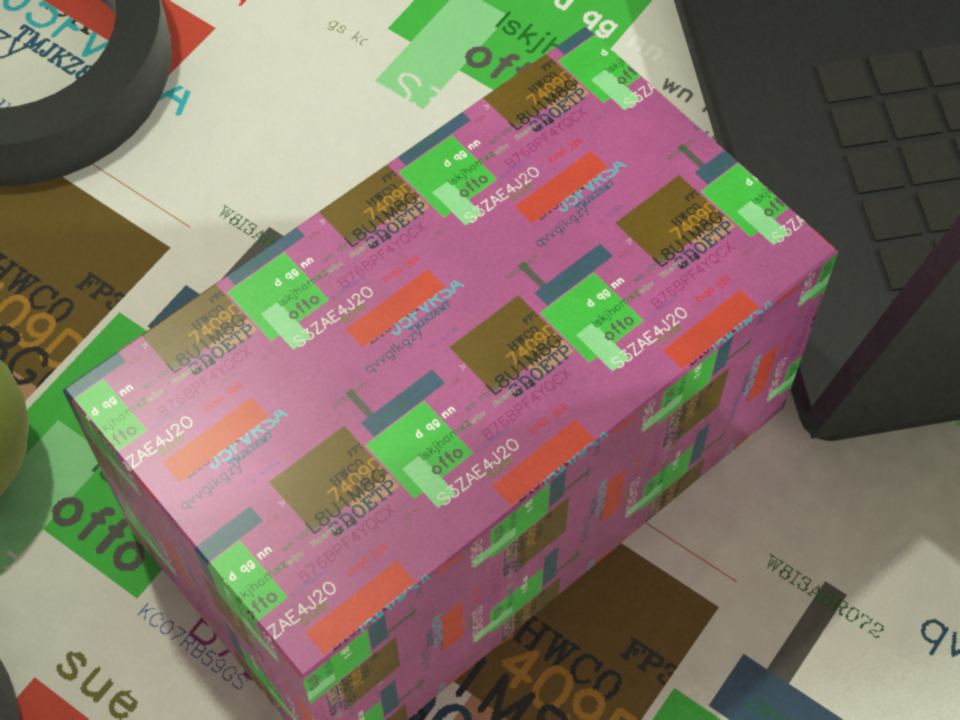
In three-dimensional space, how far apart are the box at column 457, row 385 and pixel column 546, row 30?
21.9 centimetres

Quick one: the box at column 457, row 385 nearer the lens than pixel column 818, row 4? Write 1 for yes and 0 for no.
1

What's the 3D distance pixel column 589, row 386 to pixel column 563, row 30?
21.7 centimetres

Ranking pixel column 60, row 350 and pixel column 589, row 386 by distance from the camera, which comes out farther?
pixel column 60, row 350

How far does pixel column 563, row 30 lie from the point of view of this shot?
61.3 centimetres

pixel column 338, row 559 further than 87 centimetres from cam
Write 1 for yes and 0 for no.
0

